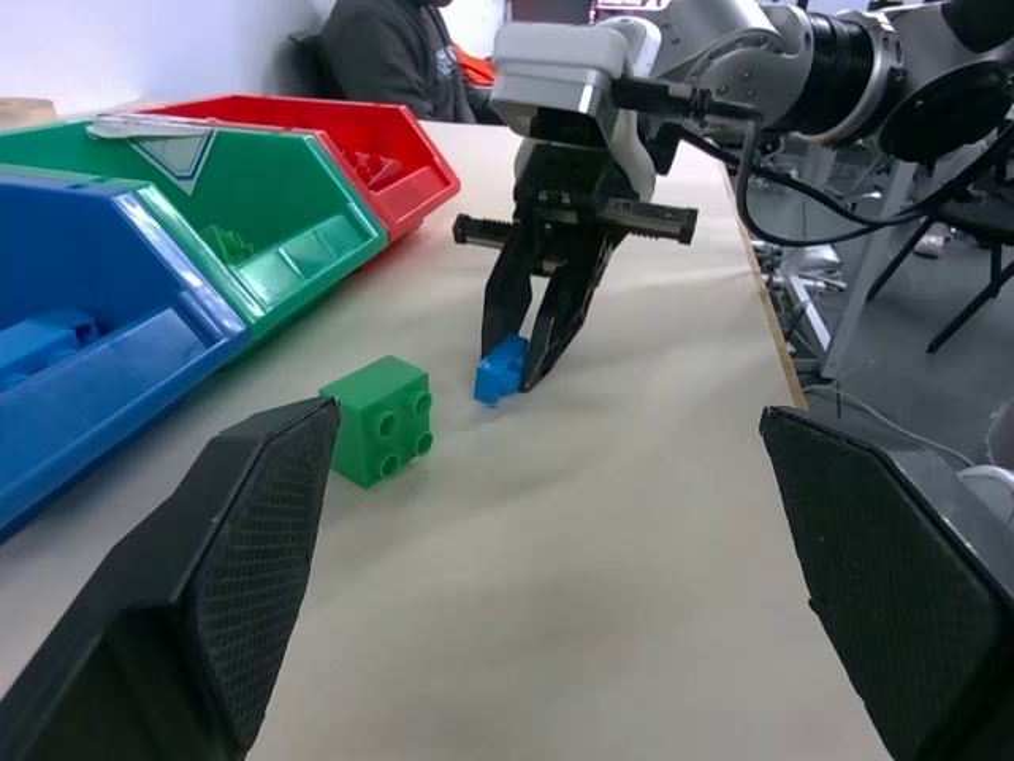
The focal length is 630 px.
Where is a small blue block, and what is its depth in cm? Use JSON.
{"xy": [498, 379], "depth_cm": 24.0}
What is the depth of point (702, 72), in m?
0.282
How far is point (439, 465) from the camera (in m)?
0.213
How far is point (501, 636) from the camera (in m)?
0.153
